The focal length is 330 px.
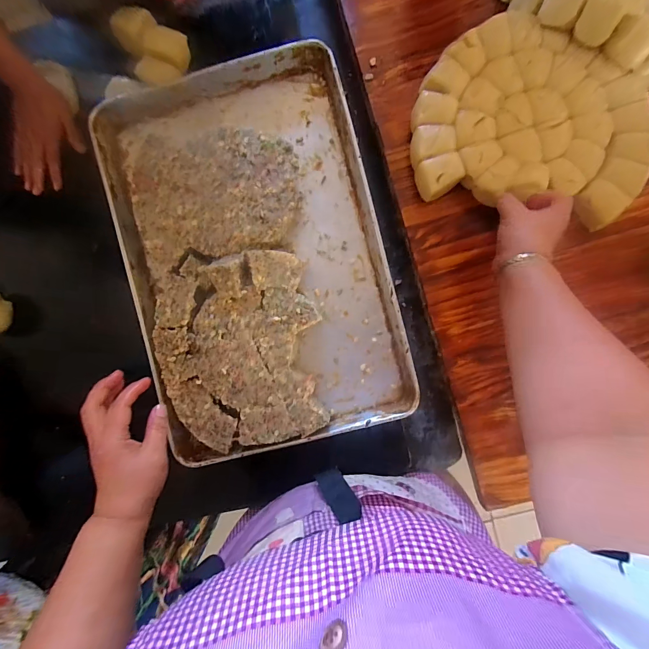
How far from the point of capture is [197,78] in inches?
21.27

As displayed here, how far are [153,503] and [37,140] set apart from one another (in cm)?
65.4

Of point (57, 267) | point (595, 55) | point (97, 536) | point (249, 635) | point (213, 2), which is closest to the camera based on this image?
point (249, 635)

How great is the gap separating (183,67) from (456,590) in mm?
763

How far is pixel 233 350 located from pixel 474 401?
383 mm

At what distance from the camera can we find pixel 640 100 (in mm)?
465

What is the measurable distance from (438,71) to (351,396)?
19.81 inches

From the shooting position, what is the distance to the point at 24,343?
0.677 meters

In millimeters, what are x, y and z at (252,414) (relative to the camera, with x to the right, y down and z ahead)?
(-112, 140, 518)

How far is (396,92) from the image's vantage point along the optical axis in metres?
0.522

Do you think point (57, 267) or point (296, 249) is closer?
point (296, 249)

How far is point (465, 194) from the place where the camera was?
522 mm

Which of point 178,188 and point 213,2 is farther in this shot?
point 213,2

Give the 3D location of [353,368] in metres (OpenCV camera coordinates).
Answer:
(0.049, 0.074, 0.563)

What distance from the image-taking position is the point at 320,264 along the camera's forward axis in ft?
1.859

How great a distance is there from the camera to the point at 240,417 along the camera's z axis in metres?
0.518

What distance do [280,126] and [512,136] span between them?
360 mm

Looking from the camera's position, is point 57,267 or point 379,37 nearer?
point 379,37

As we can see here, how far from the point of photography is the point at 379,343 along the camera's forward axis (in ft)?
1.827

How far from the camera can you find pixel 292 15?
1.873 feet

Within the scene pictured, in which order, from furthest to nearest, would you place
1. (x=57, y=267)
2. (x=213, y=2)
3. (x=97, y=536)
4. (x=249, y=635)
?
(x=57, y=267), (x=213, y=2), (x=97, y=536), (x=249, y=635)

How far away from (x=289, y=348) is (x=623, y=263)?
534mm

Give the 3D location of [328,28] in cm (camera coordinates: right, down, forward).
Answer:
(0.7, -51.1, 57.6)
